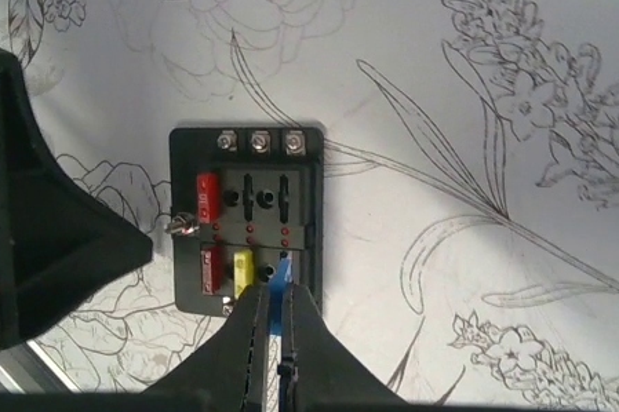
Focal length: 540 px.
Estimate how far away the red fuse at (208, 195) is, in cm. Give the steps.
True size ~ 1.9 cm
Opposite edges: (208, 172), (208, 222)
Apparent size = 222 - 172 = 50 px
Depth = focal length * true size / apparent size = 540 * 1.9 / 50 = 20.5 cm
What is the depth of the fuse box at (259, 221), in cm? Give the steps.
True size ~ 6.5 cm
Opposite edges: (171, 221), (321, 221)
Apparent size = 321 - 171 = 150 px
Depth = focal length * true size / apparent size = 540 * 6.5 / 150 = 23.4 cm
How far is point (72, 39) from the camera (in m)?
0.257
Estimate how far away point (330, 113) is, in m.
0.220
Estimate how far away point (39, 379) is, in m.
0.311
